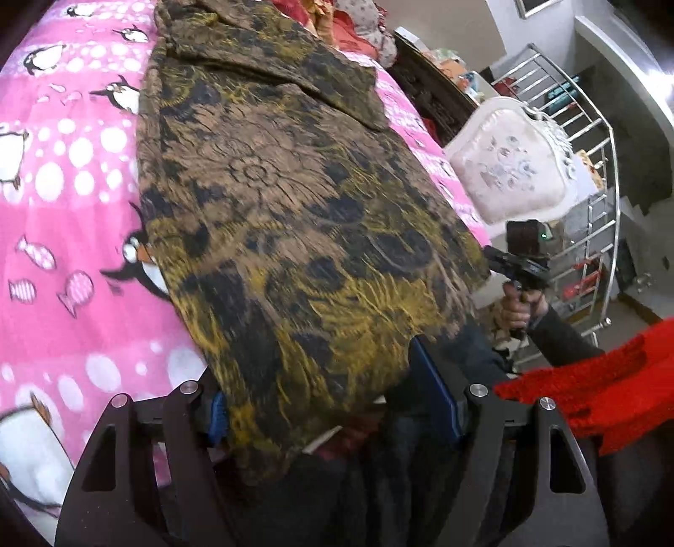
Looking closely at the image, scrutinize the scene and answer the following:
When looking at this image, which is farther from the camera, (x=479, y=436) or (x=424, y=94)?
(x=424, y=94)

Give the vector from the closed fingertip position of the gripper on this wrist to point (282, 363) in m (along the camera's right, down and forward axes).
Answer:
(-0.027, 0.012, 0.002)

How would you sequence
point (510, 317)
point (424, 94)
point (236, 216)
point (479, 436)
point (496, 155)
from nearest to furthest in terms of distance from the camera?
point (479, 436) < point (236, 216) < point (510, 317) < point (496, 155) < point (424, 94)

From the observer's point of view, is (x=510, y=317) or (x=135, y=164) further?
(x=510, y=317)

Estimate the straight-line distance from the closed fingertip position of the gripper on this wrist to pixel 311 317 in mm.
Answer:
31

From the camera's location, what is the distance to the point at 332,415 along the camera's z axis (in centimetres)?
14.2

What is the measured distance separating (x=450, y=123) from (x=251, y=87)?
1287 mm

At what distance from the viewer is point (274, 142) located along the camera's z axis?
8.20 inches

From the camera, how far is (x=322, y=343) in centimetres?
15.2

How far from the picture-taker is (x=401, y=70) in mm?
1151

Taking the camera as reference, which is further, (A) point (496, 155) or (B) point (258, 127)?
(A) point (496, 155)

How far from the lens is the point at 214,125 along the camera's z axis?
16.9 centimetres

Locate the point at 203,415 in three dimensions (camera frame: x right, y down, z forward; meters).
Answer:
(-0.040, 0.043, 0.065)

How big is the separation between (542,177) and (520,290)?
2.055 ft

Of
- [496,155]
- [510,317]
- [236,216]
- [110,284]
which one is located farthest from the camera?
[496,155]

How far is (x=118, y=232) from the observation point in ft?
0.319

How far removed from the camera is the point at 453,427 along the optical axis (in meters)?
0.062

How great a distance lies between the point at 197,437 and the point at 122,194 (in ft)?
0.427

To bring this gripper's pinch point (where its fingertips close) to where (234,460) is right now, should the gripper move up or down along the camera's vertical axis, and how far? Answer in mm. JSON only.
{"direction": "down", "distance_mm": 52}

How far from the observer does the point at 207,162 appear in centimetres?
15.4

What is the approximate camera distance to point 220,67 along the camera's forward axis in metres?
0.195

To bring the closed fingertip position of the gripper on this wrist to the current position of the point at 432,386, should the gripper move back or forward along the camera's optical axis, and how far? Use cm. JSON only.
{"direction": "back", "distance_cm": 4.7}

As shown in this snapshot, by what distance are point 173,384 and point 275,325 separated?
6.5 centimetres

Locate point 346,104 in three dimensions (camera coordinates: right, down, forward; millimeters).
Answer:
(22, -261, 331)

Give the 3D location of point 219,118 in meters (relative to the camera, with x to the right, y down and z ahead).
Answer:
(-0.095, -0.134, 0.175)

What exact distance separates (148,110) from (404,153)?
37.4 cm

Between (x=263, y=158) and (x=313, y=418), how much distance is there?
19.2 cm
